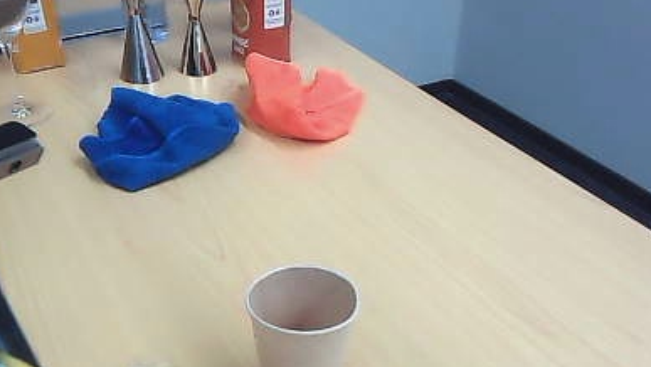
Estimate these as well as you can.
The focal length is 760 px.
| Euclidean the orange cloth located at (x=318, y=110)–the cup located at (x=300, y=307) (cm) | 41.8 |
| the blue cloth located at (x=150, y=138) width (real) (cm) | 14.6 |
